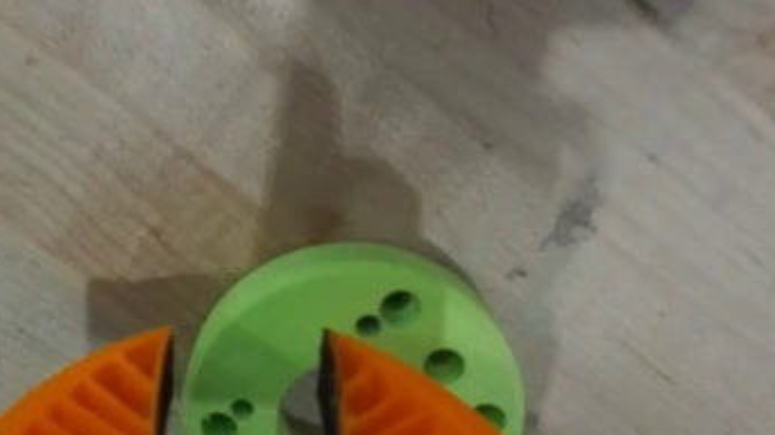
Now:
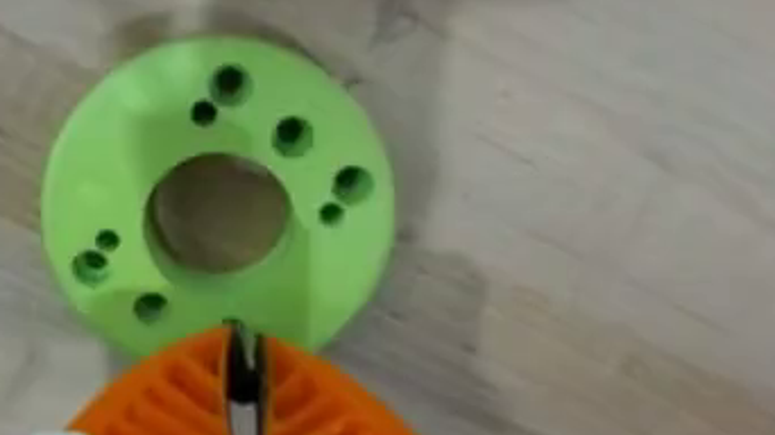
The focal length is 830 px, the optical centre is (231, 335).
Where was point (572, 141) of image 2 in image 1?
[716, 369]
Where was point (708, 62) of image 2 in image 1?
out of view
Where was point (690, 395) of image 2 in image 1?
out of view
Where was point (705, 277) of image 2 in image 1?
out of view
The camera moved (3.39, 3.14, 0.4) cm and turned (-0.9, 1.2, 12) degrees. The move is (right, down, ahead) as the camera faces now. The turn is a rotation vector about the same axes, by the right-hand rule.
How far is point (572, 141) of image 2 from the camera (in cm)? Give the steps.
In image 1: (716, 369)
Lens distortion: small
Corrected for the turn = (716, 369) rotated by (0.9, -1.2, -12) degrees = (688, 257)
Shift in x = 688 - 572 = 116 px
Pixels from centre = 688 - 231 = 457 px
Depth = (focal length * move right - pixels from centre * move ahead) / shift = (830 * 3.39 - 457 * 0.4) / 116 = (2813.7 - 182.8) / 116 = 2630.9 / 116 = 22.7 cm
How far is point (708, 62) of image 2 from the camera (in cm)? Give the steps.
In image 1: out of view, so can't triangulate
Depth ≈ 21.8 cm
